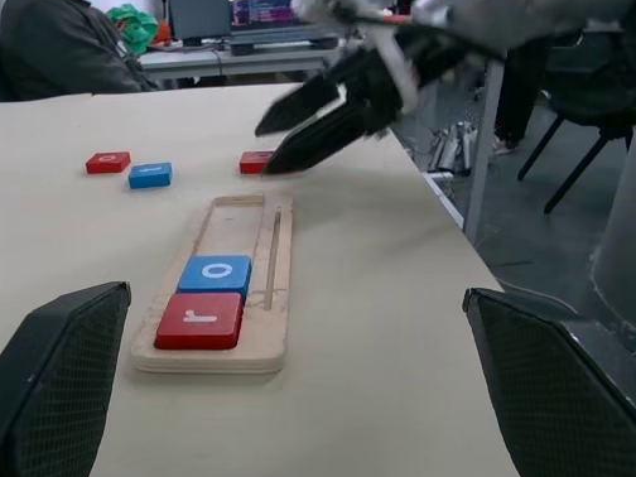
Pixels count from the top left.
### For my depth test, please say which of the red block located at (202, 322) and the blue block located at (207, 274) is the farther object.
blue block

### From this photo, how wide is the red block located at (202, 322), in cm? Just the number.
3.1

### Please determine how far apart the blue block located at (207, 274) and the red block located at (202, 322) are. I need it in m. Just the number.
0.037

